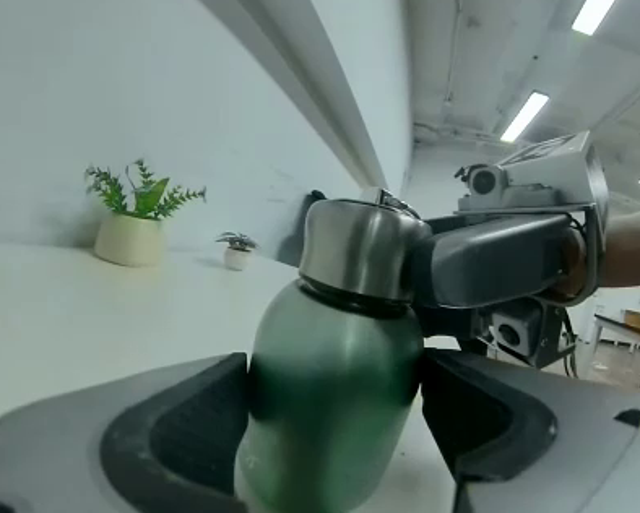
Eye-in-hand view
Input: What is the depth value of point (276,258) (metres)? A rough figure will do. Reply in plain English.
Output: Maybe 1.04 meters.
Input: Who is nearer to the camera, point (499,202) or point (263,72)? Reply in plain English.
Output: Point (499,202), by the look of it.
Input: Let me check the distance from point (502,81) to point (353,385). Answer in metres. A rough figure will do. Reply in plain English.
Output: 3.94 meters or so.
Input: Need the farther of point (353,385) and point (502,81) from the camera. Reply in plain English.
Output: Farther: point (502,81)
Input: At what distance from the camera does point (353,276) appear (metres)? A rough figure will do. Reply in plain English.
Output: Approximately 0.08 meters.
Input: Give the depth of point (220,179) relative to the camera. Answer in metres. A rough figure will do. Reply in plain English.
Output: About 0.62 meters.
